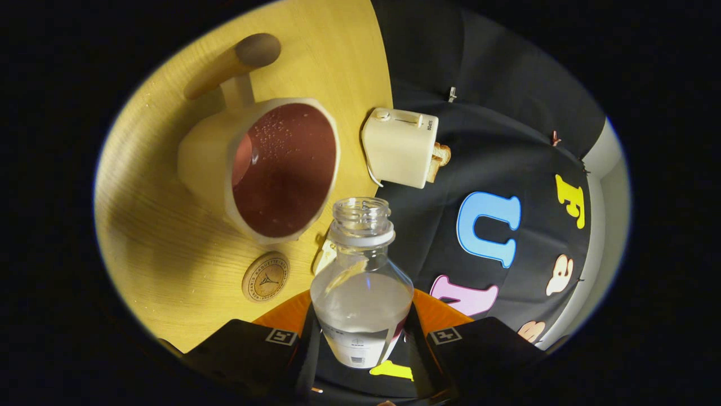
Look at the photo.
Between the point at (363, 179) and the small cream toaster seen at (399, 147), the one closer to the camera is the small cream toaster seen at (399, 147).
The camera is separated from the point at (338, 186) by 377 mm.
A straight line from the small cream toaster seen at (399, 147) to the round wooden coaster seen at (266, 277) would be 345 mm long.
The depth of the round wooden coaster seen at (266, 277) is 204 mm.
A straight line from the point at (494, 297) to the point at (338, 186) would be 697 mm long.
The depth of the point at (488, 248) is 558 mm.
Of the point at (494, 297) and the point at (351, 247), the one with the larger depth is the point at (494, 297).
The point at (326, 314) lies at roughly 83 mm from the camera.
